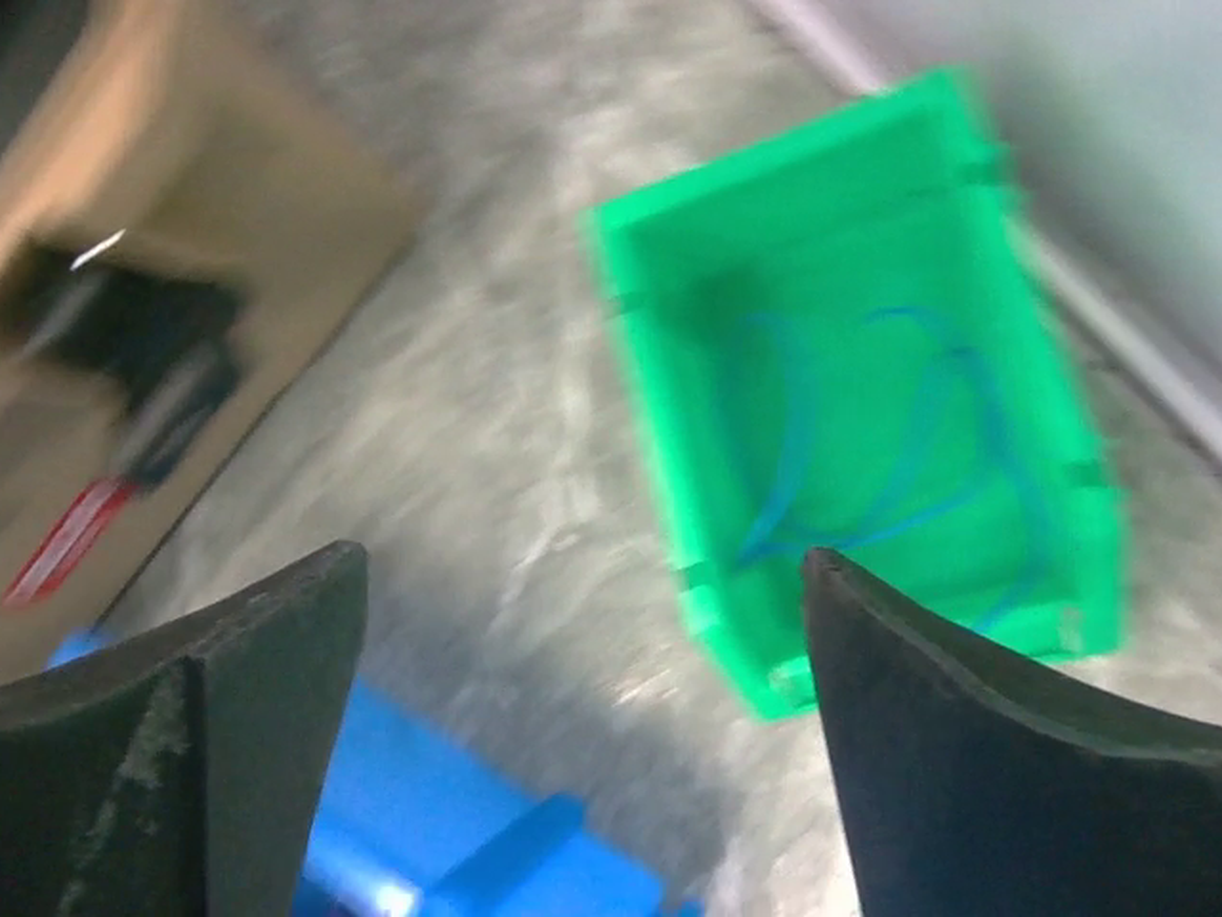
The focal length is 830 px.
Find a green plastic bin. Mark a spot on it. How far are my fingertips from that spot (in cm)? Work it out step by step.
Where the fingertips would meet: pixel (580, 559), depth: about 14.9 cm
Green plastic bin: pixel (837, 224), depth: about 30.7 cm
Forward = object depth - fingertip depth = 30.7 - 14.9 = 15.8 cm
Right of the fingertips: about 8.9 cm
Down from the fingertips: about -10.4 cm
Total distance = sqrt(forward^2 + right^2 + down^2) = sqrt(15.8^2 + 8.9^2 + (-10.4)^2) = 20.9 cm
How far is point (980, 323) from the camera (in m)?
0.296
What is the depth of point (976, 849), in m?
0.076
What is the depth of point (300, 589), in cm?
11.6
